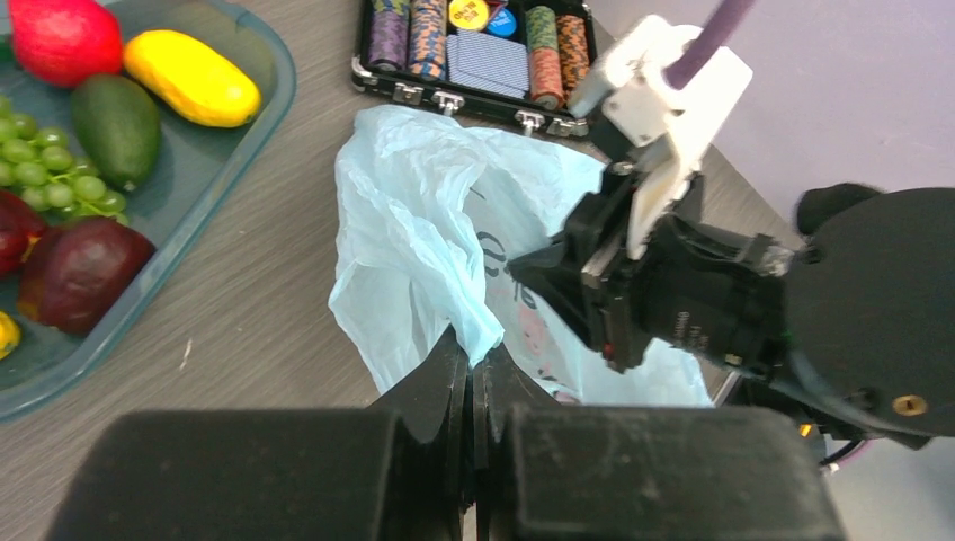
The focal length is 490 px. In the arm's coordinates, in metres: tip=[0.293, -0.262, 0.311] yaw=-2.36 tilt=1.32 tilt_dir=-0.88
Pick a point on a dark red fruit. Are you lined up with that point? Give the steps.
Dark red fruit: pixel (90, 254)
Spot straight below the gripper: (467, 331)
Error right in the picture ≈ -0.198 m
Error up in the picture ≈ 0.100 m
Picture right, in the arm's axes = (cos(yaw), sin(yaw)) = (cos(-2.36), sin(-2.36)) = (-0.710, -0.704)
Picture up, in the arm's axes = (-sin(yaw), cos(yaw)) = (0.704, -0.710)
Move = error right × picture right + error up × picture up = -0.198 × (-0.710, -0.704) + 0.100 × (0.704, -0.710) = (0.211, 0.068) m
Target = tip + move = (0.293, -0.262) + (0.211, 0.068) = (0.504, -0.194) m
Length of the move = √(0.211² + 0.068²) = 0.222 m
Lined up (within 0.02 m)? 0.222 ≥ 0.02, so no
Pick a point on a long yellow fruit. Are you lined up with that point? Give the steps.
Long yellow fruit: pixel (177, 67)
Spot straight below the gripper: (467, 331)
Error right in the picture ≈ -0.189 m
Error up in the picture ≈ 0.282 m
Picture right, in the arm's axes = (cos(yaw), sin(yaw)) = (cos(-2.36), sin(-2.36)) = (-0.710, -0.704)
Picture up, in the arm's axes = (-sin(yaw), cos(yaw)) = (0.704, -0.710)
Move = error right × picture right + error up × picture up = -0.189 × (-0.710, -0.704) + 0.282 × (0.704, -0.710) = (0.333, -0.067) m
Target = tip + move = (0.293, -0.262) + (0.333, -0.067) = (0.626, -0.329) m
Length of the move = √(0.333² + (-0.067)²) = 0.340 m
Lined up (within 0.02 m)? 0.340 ≥ 0.02, so no
